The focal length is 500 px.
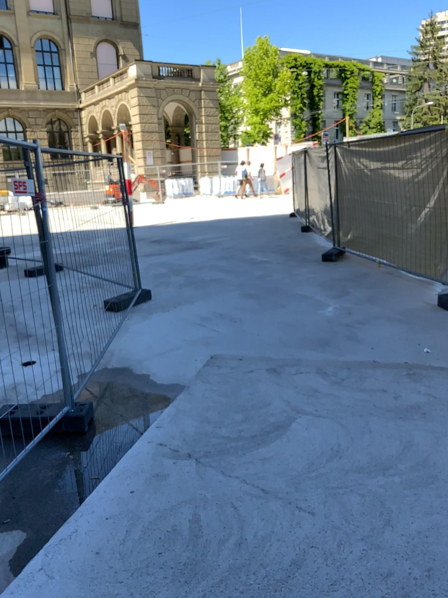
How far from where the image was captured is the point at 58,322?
11.2 ft

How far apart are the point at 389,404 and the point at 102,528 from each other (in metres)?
2.09

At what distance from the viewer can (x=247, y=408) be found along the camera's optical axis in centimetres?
354

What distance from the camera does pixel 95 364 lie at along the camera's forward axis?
15.4 feet

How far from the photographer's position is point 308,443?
3.00 meters

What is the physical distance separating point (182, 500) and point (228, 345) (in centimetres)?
250

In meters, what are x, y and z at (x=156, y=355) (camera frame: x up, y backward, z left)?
(-0.55, -4.83, 0.66)

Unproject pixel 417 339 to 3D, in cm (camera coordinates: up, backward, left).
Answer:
(-39, -476, -183)

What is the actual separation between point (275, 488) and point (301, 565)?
22.2 inches

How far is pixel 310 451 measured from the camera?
9.56 ft

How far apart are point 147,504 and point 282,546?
712 millimetres

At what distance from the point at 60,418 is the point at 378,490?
2192 millimetres

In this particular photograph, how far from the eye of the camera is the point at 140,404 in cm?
394

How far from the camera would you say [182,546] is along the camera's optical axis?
2143 mm

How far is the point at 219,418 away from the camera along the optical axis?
3418 mm

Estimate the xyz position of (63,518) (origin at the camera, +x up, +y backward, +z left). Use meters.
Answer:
(-1.16, -2.64, 0.85)

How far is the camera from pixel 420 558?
6.64 ft
